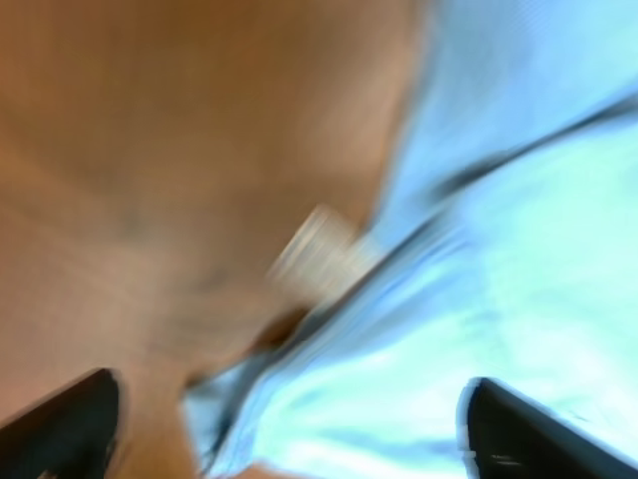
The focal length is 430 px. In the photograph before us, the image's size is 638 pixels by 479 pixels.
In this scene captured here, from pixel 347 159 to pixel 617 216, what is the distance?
0.350 feet

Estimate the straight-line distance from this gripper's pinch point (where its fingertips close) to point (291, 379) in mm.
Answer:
96

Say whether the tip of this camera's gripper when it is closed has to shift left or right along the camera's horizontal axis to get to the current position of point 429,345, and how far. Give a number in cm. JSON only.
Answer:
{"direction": "right", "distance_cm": 5.3}

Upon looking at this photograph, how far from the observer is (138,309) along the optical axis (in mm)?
171

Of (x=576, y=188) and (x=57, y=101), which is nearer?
(x=57, y=101)

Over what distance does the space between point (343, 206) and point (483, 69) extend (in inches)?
2.60

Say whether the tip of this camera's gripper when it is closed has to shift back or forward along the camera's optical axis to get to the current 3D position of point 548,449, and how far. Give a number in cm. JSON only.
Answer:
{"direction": "back", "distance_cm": 2.8}

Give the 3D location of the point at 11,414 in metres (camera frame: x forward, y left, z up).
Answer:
(0.184, 0.137, -0.078)

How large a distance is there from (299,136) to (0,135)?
0.10m

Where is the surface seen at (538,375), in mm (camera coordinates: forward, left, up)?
(195, -97, -60)

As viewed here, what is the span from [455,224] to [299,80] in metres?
0.08

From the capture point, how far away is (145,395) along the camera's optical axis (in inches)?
7.28

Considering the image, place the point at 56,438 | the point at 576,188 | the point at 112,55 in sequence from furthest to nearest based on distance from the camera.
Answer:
the point at 576,188 → the point at 112,55 → the point at 56,438

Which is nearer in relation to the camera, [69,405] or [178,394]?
[69,405]

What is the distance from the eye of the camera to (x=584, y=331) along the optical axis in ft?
0.62

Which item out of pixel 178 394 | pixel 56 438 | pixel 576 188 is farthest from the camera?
pixel 178 394

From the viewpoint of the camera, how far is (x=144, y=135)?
0.15 metres

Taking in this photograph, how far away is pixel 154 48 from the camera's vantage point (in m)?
0.14

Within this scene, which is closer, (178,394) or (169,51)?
(169,51)

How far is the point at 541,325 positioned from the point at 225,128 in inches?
5.95

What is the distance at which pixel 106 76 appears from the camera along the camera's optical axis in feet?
0.46

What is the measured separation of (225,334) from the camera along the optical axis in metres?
0.18

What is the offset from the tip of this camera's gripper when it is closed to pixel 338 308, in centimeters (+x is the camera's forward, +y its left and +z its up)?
(8.2, -1.4, 0.6)

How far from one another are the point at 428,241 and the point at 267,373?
87mm

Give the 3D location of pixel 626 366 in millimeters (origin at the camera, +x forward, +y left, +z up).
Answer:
(196, -136, -56)

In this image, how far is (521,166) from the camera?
0.527 feet

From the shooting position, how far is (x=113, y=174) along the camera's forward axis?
15.2cm
